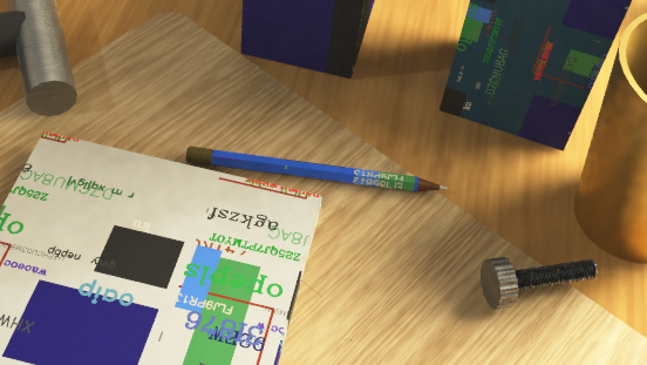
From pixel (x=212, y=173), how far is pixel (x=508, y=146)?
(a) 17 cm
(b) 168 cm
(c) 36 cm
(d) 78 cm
(a) 17 cm

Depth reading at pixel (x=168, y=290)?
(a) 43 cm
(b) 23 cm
(a) 43 cm

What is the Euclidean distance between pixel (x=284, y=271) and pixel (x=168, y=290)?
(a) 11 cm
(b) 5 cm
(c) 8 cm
(b) 5 cm

